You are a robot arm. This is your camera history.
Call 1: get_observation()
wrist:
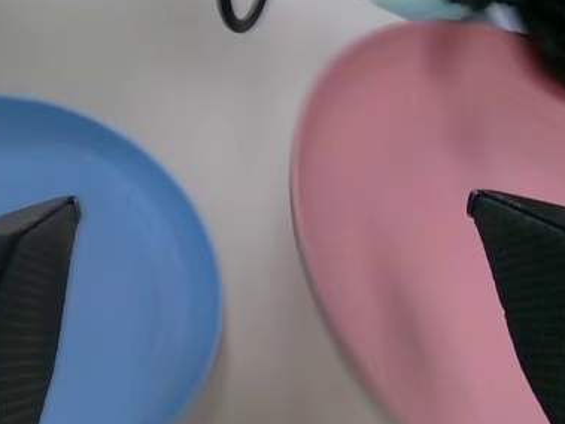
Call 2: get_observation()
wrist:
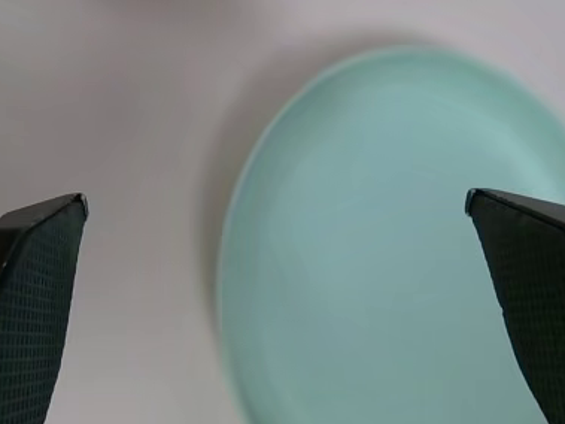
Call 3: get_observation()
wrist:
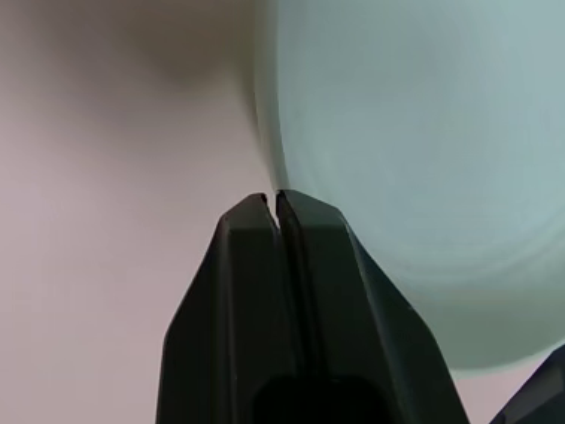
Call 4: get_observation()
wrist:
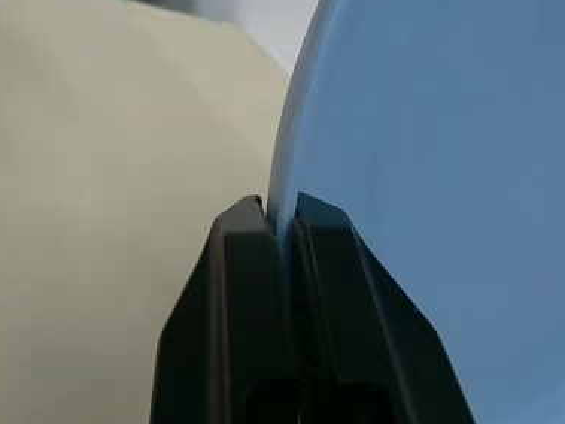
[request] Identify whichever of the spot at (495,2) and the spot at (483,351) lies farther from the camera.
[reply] spot at (483,351)
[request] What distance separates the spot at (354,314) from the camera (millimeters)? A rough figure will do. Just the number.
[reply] 71
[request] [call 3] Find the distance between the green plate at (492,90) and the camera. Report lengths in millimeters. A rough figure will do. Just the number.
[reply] 160
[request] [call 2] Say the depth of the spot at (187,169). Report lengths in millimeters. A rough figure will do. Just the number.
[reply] 207
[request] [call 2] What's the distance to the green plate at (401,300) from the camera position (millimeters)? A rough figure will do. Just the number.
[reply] 246
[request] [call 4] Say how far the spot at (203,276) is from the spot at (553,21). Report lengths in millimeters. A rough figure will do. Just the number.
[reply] 109
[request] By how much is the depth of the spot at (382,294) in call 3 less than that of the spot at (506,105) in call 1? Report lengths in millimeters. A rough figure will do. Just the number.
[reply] 188
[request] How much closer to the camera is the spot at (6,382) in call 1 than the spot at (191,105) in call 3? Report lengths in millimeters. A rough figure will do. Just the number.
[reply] 82
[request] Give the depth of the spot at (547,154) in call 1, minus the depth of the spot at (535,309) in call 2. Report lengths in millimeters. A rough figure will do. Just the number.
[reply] 175
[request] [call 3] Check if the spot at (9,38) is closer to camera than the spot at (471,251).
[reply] yes
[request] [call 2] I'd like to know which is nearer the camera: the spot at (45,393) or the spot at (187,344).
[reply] spot at (45,393)
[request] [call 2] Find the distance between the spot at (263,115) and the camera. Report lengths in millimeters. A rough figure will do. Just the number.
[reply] 225
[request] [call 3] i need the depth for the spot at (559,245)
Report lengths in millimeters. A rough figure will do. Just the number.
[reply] 195
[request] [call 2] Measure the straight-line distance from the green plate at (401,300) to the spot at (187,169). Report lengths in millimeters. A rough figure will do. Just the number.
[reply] 103
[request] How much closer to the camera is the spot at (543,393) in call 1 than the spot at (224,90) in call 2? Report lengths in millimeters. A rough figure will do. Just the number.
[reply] 127
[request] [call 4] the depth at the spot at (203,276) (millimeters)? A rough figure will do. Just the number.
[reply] 76
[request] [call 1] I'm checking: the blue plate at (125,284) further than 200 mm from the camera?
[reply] yes
